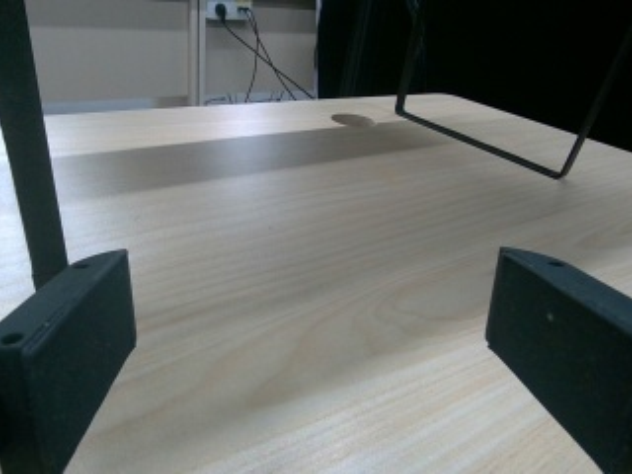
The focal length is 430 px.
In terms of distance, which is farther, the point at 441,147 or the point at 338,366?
the point at 441,147

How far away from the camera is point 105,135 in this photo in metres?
0.39

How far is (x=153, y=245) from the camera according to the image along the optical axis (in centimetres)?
24.4

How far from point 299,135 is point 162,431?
363 mm

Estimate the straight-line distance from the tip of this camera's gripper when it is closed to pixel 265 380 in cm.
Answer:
8.0

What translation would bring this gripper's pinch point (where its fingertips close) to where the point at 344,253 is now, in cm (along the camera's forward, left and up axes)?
(15.1, -1.7, -0.4)

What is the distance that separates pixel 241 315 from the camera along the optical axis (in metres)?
0.20

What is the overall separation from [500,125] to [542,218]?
31.5cm

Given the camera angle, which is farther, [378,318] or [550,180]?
[550,180]

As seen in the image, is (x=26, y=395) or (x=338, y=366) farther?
(x=338, y=366)

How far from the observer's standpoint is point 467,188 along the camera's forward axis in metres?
0.39

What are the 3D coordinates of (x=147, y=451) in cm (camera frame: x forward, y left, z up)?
(13.7, 5.6, -7.1)

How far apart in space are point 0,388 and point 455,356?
0.18 m

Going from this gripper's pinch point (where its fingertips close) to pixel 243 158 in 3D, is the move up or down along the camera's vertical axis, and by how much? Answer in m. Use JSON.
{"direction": "up", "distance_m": 0.077}

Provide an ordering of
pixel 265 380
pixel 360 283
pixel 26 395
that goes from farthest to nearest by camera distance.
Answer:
pixel 360 283 → pixel 265 380 → pixel 26 395

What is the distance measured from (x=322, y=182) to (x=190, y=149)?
12.9 centimetres

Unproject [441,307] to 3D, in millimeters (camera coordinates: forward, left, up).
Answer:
(233, -66, -37)

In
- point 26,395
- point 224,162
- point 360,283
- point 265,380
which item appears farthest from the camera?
point 224,162

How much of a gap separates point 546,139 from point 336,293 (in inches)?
19.37

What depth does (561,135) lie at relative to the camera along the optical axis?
0.62m

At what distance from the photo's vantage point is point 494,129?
59.9 cm

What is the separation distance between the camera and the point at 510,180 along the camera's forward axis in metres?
0.43

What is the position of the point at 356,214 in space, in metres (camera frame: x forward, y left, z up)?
(0.314, -0.028, 0.016)

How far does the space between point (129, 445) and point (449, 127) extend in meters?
0.54

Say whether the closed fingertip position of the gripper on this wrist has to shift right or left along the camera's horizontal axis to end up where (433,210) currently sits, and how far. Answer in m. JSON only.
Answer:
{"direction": "right", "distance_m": 0.090}

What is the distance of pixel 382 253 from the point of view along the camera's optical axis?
0.888 ft

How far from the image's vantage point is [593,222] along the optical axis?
36.3 cm
